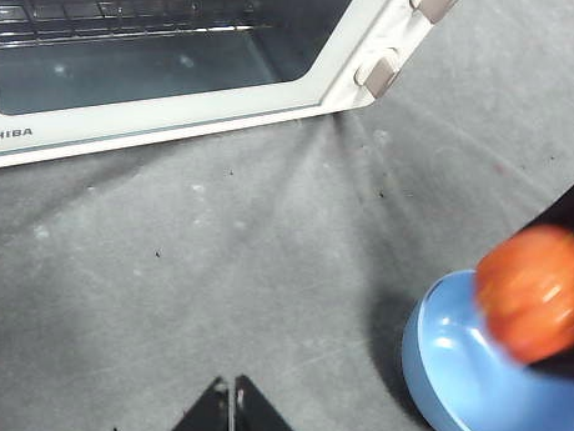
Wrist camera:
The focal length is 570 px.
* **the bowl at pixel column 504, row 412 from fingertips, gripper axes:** Right by 20.1 cm; down by 18.3 cm; forward by 24.0 cm.
